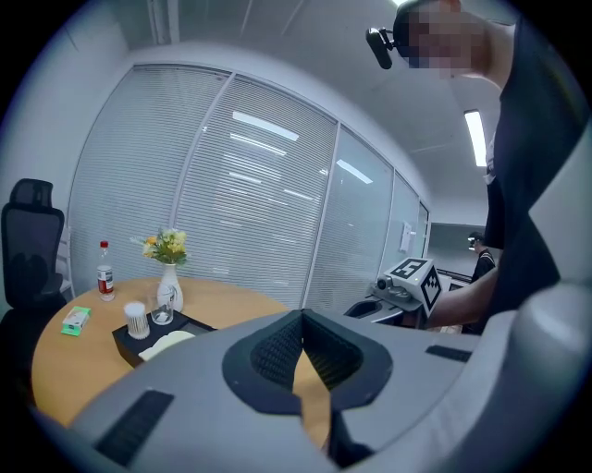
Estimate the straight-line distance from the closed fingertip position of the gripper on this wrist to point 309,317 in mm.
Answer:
14

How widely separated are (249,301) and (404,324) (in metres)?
0.710

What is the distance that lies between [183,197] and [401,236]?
8.674 feet

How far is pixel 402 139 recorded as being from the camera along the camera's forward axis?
5.654 feet

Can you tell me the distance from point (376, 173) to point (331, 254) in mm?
1154

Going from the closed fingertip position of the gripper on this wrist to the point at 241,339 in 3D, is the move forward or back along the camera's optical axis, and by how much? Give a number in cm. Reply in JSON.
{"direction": "back", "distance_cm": 4.6}

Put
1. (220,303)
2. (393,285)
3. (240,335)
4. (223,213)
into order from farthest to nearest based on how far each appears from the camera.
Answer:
(223,213) → (220,303) → (393,285) → (240,335)

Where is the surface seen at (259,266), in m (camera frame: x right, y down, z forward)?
(-0.282, 0.214, 1.010)

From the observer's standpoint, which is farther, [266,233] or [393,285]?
[266,233]

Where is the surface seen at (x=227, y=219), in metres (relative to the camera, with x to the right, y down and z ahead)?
(-0.474, -0.126, 0.881)

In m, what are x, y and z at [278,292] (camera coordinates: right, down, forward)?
(-0.151, 0.449, 1.099)

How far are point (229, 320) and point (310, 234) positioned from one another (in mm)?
862

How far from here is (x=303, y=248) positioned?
1155mm

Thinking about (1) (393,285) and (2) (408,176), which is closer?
(1) (393,285)

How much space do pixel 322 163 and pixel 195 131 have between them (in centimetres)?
102.9

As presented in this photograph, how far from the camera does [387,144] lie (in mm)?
1566

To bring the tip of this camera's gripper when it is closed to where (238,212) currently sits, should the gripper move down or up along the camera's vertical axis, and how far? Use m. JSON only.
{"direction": "up", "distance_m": 0.233}

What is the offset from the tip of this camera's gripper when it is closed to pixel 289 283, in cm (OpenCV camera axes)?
(-6.8, 32.6, 102.5)

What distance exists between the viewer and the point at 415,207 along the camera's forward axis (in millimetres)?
2070

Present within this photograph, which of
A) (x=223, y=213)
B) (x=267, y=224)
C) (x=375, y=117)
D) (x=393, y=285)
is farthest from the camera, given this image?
(x=375, y=117)

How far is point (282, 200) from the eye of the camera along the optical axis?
103.1 cm

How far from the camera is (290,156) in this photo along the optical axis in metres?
1.017

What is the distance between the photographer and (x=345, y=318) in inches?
3.56

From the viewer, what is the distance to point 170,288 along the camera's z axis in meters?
0.304

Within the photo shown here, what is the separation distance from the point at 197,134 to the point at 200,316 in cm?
110.1

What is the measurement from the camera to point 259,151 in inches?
35.93

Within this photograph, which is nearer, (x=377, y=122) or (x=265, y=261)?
(x=265, y=261)
